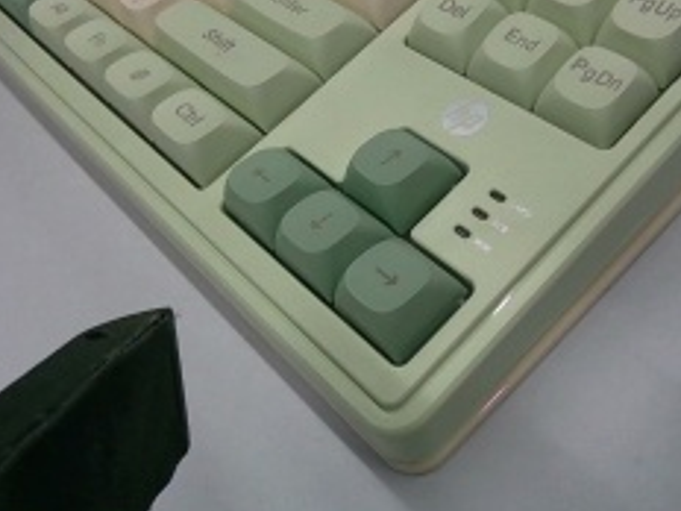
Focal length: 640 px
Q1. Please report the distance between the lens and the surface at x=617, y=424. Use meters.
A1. about 0.111 m

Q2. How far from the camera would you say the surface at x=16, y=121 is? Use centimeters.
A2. about 21.7 cm

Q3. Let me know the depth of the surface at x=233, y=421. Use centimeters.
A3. about 13.5 cm

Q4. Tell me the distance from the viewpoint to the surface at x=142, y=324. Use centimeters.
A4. about 8.7 cm

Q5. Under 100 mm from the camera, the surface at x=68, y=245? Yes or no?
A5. no

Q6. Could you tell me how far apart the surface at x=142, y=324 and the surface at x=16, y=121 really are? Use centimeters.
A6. about 15.8 cm

